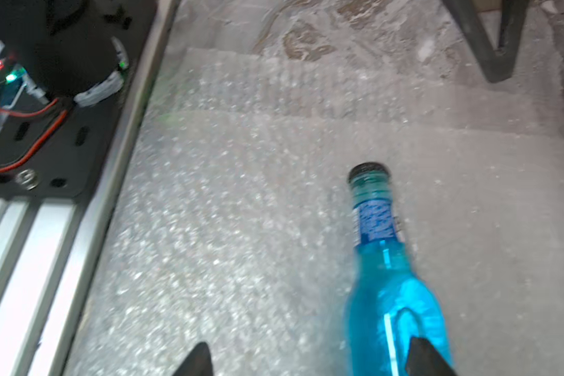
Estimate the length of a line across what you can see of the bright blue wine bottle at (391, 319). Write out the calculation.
Physical size ~ 5.0 cm
Edges: (346, 324), (441, 314)
Apparent size = sqrt((441 - 346)**2 + (324 - 314)**2) = 96 px
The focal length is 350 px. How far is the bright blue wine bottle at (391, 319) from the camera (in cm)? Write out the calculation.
Distance from the camera = focal length * physical size / apparent size = 350 * 5.0 / 96 = 18.2 cm
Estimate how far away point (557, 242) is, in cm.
25.1
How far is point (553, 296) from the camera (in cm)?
23.1
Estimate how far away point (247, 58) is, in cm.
30.6
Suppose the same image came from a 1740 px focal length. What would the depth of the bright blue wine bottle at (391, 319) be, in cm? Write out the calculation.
Distance from the camera = focal length * physical size / apparent size = 1740 * 5.0 / 96 = 90.6 cm
